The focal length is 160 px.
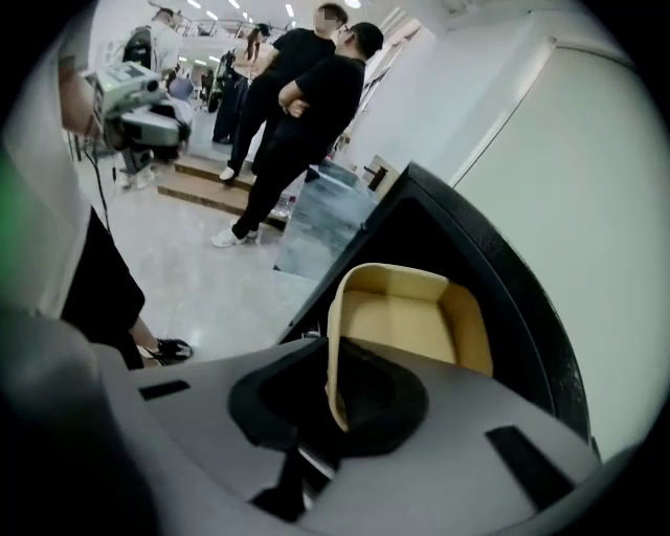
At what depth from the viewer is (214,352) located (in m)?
0.687

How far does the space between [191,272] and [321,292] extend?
1075 mm

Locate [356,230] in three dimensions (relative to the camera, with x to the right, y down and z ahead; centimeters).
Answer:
(13.8, -21.4, 99.2)

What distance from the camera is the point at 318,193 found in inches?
31.32

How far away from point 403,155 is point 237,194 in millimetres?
1512

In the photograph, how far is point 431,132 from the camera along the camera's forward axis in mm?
677

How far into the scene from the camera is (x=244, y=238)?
45.55 inches

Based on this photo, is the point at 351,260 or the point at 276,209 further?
the point at 276,209

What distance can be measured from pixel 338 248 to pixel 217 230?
102.0cm

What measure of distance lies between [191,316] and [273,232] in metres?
0.979

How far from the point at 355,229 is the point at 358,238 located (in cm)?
76.6

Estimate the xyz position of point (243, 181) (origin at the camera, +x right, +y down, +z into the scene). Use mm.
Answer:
(-892, -808, 1312)

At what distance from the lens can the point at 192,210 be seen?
108.1cm

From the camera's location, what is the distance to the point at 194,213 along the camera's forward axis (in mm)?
1083

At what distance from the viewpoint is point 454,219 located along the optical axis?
11.5cm

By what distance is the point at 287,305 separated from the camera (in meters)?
1.092

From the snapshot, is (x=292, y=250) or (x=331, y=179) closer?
(x=331, y=179)

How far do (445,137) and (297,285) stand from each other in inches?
54.00

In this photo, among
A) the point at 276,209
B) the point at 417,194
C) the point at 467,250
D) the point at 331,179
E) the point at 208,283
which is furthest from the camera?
the point at 276,209

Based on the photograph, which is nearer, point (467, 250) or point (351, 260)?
point (467, 250)

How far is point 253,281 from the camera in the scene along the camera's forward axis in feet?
3.501

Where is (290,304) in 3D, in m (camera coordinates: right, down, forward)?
(-0.324, 0.291, 1.109)

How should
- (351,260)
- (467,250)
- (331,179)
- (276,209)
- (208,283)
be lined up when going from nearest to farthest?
1. (467,250)
2. (351,260)
3. (331,179)
4. (208,283)
5. (276,209)
